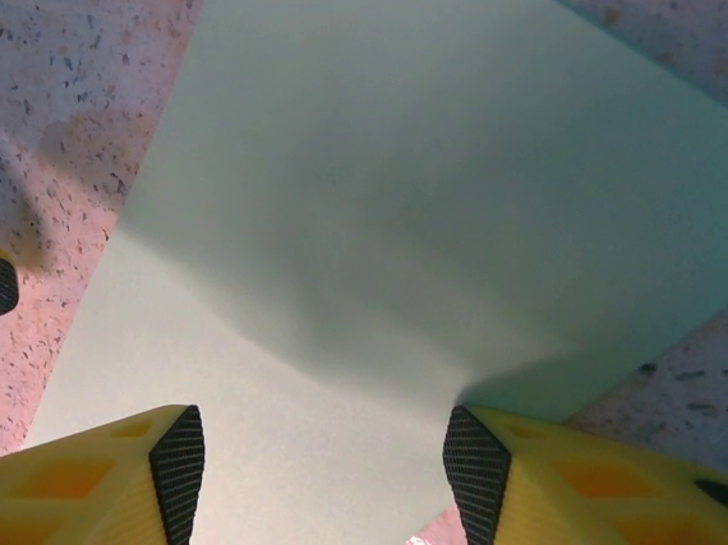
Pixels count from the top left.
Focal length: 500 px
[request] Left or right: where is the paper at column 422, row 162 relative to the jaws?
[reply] Right.
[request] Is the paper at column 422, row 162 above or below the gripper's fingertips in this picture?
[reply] Above.
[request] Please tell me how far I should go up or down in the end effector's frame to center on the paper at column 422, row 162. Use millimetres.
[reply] Up: 48 mm.
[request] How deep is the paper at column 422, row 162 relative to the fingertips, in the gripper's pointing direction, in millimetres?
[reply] Approx. 11 mm.
